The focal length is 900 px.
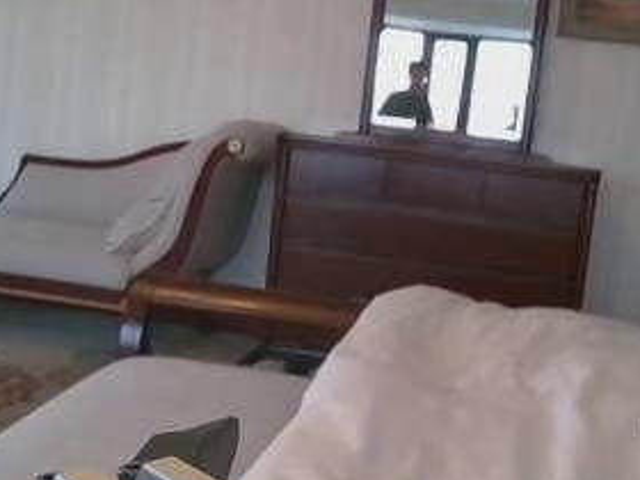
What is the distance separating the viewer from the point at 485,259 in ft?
10.511

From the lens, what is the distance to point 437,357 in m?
1.326

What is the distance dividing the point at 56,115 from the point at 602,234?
2.354 meters

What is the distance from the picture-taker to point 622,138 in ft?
11.651

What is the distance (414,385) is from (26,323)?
9.214 feet

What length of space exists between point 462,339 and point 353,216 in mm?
1858

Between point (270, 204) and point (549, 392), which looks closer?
point (549, 392)

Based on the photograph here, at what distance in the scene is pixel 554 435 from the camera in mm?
988

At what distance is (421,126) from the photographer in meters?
3.649

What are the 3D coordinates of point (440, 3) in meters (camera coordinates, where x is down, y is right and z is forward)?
(-0.949, 0.483, 3.579)

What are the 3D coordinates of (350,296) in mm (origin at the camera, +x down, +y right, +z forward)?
(205, 117, 3296)

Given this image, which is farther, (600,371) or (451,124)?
(451,124)

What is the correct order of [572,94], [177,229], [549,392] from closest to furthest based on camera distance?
[549,392] → [177,229] → [572,94]

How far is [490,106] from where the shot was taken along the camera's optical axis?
11.796 ft

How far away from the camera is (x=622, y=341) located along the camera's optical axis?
1.449 m

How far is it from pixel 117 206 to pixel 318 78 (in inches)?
38.44

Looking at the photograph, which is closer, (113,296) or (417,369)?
(417,369)

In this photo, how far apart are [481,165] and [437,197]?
192mm

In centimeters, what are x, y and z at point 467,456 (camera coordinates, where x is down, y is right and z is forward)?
(21.5, 14.7, 89.1)

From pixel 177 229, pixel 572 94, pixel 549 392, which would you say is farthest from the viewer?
pixel 572 94

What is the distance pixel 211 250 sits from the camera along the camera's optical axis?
339.4 cm

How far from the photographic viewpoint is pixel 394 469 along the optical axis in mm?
821

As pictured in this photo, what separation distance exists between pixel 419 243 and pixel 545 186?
492mm
